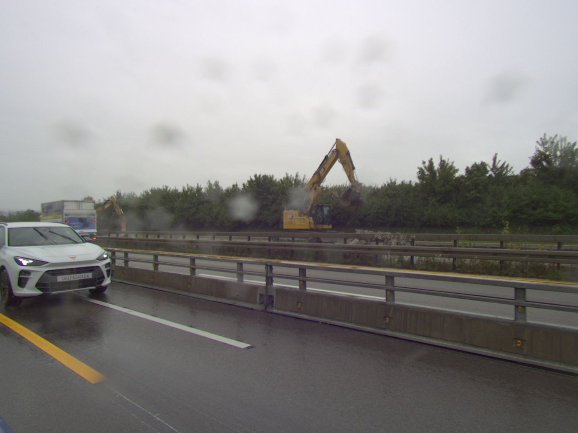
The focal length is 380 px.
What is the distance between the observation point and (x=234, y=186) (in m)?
56.6

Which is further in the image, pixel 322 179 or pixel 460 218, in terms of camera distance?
pixel 460 218

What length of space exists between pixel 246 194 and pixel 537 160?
33699 millimetres

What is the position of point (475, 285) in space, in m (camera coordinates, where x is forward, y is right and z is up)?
(8.90, 4.33, -1.56)

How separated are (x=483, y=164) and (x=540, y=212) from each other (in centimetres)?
701

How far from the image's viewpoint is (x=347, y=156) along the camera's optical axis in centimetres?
2974

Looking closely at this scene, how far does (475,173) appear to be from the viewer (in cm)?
3571

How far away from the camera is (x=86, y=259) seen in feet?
27.0

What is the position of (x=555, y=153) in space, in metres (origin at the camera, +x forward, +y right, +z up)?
(33.08, 22.84, 5.24)

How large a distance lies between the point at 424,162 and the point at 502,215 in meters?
9.05

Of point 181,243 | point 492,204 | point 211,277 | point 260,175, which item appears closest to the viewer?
point 211,277

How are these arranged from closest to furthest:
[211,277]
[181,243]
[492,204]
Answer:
[211,277], [181,243], [492,204]

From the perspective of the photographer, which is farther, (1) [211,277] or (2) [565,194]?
(2) [565,194]

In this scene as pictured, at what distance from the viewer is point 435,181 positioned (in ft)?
127

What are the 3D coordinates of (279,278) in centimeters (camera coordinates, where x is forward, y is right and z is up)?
(1023, -27, -164)

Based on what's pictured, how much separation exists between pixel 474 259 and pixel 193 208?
175 feet

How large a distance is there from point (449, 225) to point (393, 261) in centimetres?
2597

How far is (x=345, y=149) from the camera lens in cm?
2980

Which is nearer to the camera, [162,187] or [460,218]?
[460,218]

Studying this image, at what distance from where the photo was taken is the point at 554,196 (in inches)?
1222

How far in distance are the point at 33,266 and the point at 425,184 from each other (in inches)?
1436

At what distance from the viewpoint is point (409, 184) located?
40.2 m

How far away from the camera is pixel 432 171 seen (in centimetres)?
3838
